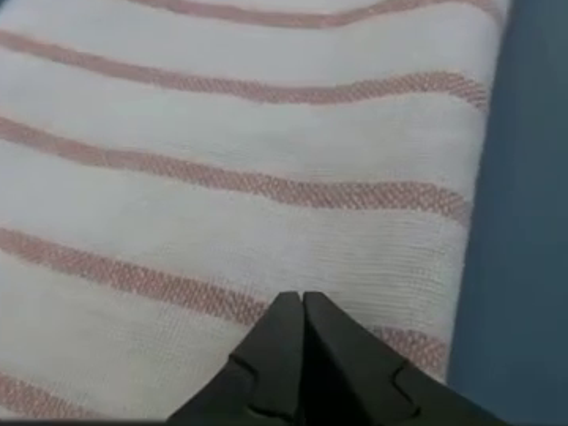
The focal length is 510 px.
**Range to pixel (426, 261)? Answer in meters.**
0.112 m.

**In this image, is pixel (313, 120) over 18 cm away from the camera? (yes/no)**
No.

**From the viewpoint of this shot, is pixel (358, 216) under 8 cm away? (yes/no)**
No.

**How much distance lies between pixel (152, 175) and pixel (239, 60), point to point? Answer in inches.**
1.8 in.

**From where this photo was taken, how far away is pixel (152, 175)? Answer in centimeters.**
13.5 cm.

